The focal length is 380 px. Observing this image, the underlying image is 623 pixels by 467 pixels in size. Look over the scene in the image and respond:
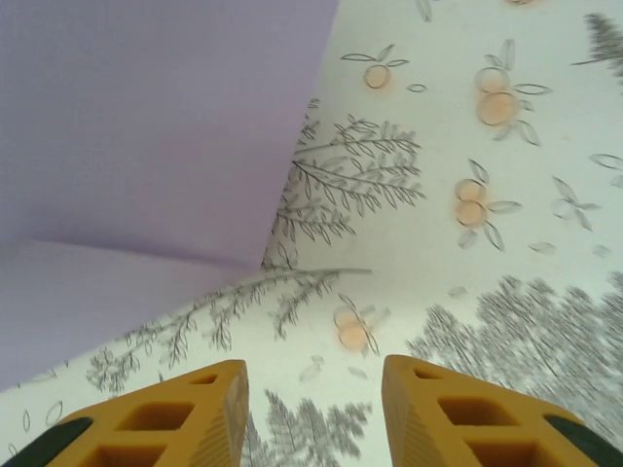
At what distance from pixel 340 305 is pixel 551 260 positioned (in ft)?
0.250

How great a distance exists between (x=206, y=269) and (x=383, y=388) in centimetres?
8.1

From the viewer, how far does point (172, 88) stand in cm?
13.7

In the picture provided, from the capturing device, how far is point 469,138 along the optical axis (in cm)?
13.3

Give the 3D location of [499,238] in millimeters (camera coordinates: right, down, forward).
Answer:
(68, 2, 135)

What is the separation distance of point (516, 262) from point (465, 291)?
0.80 inches

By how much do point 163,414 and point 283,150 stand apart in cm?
9.6

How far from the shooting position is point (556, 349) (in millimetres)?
136

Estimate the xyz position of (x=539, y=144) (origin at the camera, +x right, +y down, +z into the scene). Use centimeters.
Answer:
(8.0, -3.1, 13.1)

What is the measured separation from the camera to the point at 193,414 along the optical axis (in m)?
0.066

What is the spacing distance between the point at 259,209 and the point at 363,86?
58 mm

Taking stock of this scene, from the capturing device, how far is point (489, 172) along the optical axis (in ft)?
0.438

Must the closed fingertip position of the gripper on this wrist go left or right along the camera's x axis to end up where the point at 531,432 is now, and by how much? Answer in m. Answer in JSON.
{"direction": "right", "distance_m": 0.032}

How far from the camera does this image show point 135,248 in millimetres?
147

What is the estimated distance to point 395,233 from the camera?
0.139 m

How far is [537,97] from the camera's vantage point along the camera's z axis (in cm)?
13.0

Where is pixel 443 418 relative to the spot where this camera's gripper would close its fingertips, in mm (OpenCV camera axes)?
(21, -4, -31)

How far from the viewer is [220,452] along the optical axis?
7.1cm

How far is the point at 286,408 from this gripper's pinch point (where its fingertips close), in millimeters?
65

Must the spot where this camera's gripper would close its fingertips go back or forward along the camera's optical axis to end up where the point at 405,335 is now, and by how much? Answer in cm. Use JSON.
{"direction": "forward", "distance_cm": 4.8}

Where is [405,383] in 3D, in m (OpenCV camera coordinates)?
(0.019, 0.030, 0.075)

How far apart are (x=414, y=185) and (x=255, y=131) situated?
60 mm
